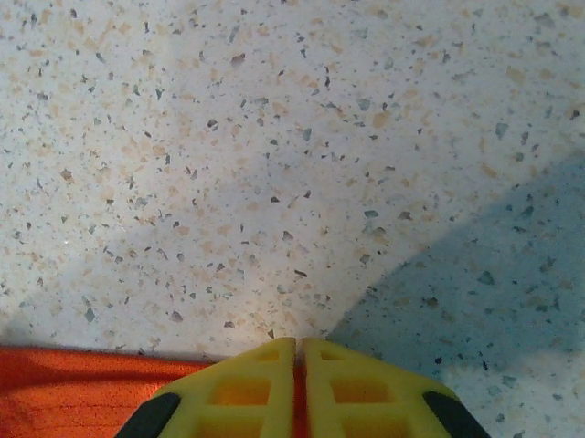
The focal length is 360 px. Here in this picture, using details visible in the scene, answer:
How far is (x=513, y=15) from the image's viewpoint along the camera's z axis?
0.270ft

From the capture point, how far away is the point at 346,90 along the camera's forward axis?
9.0 centimetres

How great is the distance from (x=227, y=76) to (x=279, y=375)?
0.075m

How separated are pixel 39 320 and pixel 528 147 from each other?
145 mm

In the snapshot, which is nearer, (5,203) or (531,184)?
(531,184)

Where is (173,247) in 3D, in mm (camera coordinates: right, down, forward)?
(-34, 7, 101)

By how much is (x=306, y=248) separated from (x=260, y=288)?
0.055 feet

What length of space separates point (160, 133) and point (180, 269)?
3.8 centimetres

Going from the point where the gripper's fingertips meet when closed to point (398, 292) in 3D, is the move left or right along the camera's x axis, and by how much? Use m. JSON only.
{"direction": "right", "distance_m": 0.025}

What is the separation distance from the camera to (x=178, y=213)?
100 mm

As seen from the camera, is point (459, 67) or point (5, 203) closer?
point (459, 67)

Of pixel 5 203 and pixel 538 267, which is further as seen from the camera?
pixel 5 203

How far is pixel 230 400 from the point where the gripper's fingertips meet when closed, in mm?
25

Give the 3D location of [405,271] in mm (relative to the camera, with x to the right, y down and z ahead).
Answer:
(28, 12, 90)

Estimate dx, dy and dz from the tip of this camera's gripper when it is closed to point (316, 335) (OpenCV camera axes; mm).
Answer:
(5, -5, 2)

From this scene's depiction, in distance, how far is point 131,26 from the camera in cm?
9.9

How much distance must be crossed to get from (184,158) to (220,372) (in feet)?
0.188

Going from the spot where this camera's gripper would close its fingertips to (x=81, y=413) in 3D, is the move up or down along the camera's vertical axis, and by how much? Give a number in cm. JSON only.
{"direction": "down", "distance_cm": 2.2}

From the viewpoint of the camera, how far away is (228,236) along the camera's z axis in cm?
9.8

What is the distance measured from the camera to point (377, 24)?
8.8 cm

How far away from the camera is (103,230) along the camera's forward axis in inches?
4.10

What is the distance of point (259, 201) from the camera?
96 mm

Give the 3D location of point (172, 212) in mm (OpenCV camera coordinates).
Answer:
(-34, -3, 100)

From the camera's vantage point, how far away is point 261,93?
94 millimetres

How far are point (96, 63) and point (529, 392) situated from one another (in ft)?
0.475
